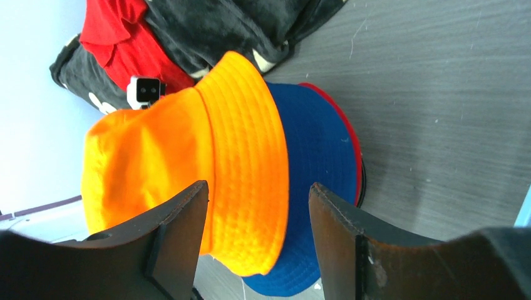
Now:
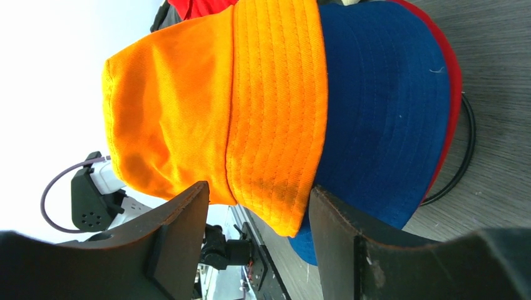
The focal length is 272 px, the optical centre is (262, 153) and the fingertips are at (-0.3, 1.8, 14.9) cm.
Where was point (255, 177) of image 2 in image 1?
[239, 230]
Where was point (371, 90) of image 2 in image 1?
[305, 154]
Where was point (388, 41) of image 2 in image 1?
[312, 118]
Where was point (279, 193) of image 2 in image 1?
[260, 240]
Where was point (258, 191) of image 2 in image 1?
[240, 241]
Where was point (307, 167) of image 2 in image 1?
[280, 219]
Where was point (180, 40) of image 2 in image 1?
[163, 122]
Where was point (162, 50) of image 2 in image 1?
[149, 131]
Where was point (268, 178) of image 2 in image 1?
[250, 229]
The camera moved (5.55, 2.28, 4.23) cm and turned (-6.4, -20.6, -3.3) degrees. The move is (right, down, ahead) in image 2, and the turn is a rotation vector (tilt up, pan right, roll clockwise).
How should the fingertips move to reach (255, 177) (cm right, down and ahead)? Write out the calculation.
Same point in image 1: (239, 230)
Lens distortion: small
Corrected for the turn = (239, 230) rotated by (6.4, 20.6, 3.3) degrees = (335, 201)
Shift in x = 335 - 255 = 80 px
Pixels from centre = 335 - 262 = 73 px
Depth = (focal length * move right - pixels from centre * move ahead) / shift = (272 * 5.55 - 73 * 4.23) / 80 = (1509.6 - 308.79) / 80 = 1200.81 / 80 = 15.0 cm
Right of the camera = (x - centre x) * depth / focal length = (255 - 262) * 15.0 / 272 = -0.4 cm
Down from the camera = (y - centre y) * depth / focal length = (177 - 153) * 15.0 / 272 = 1.3 cm
From the fingertips = (right, down, depth) - fingertips = (-0.4, 1.3, 15.0) - (-0.3, 1.8, 14.9) = (-0.1, -0.5, 0.1) cm
Would closing now pinch that exact spot? yes
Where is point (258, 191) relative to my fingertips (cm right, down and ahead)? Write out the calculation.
Same point in image 1: (240, 241)
Lens distortion: small
Corrected for the turn = (240, 241) rotated by (6.4, 20.6, 3.3) degrees = (335, 212)
Shift in x = 335 - 258 = 77 px
Pixels from centre = 335 - 262 = 73 px
Depth = (focal length * move right - pixels from centre * move ahead) / shift = (272 * 5.55 - 73 * 4.23) / 77 = (1509.6 - 308.79) / 77 = 1200.81 / 77 = 15.6 cm
Right of the camera = (x - centre x) * depth / focal length = (258 - 262) * 15.6 / 272 = -0.2 cm
Down from the camera = (y - centre y) * depth / focal length = (191 - 153) * 15.6 / 272 = 2.2 cm
From the fingertips = (right, down, depth) - fingertips = (-0.2, 2.2, 15.6) - (-0.3, 1.8, 14.9) = (0.1, 0.4, 0.7) cm
Would closing now pinch that exact spot? yes
